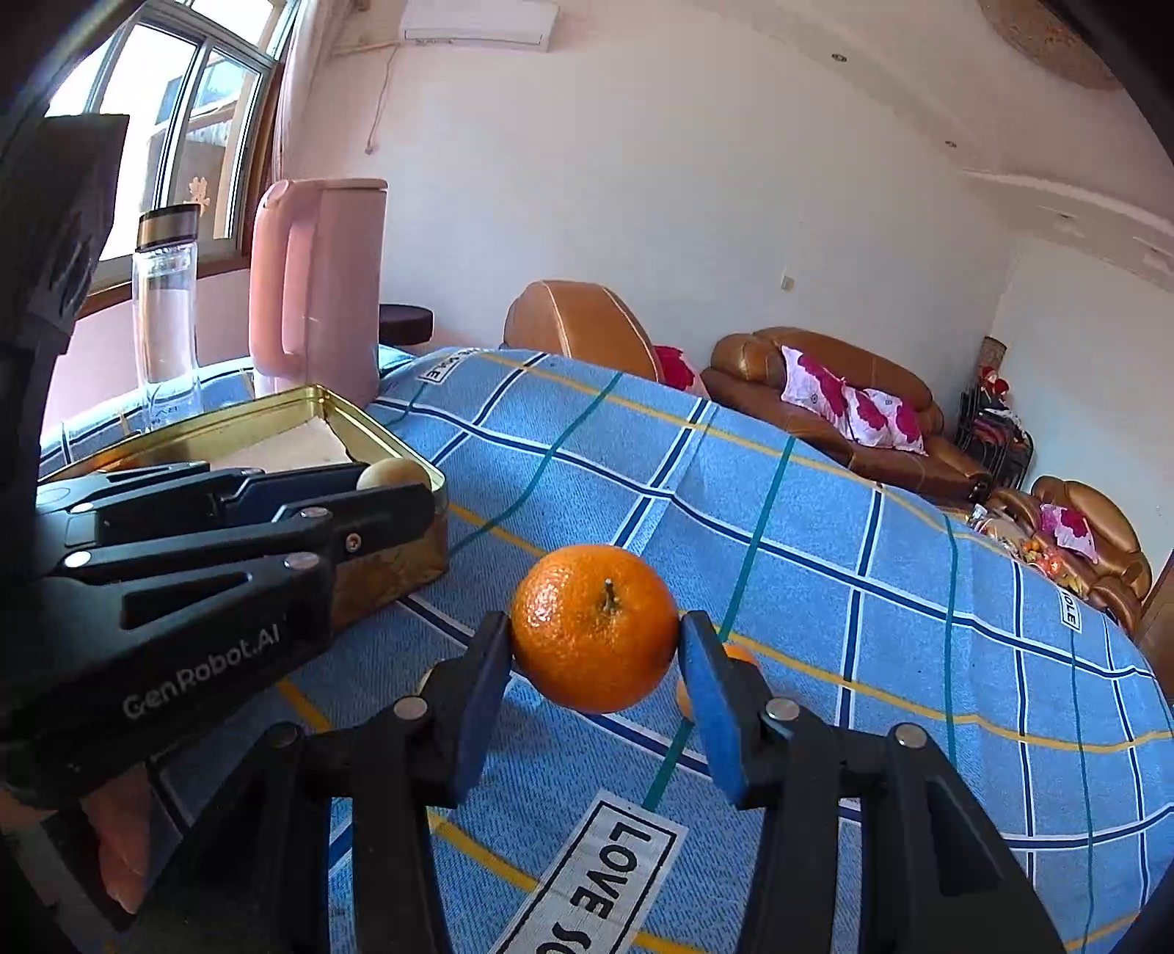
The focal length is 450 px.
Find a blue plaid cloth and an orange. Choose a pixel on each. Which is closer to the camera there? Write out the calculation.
Blue plaid cloth: at (874, 610), depth ≈ 24.0 cm
Orange: at (593, 614), depth ≈ 10.6 cm
Depths: 10.6 < 24.0
Answer: orange
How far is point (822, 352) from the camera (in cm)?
239.8
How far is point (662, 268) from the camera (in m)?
2.263
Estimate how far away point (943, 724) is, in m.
0.174
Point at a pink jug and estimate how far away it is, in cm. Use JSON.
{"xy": [320, 230], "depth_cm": 26.3}
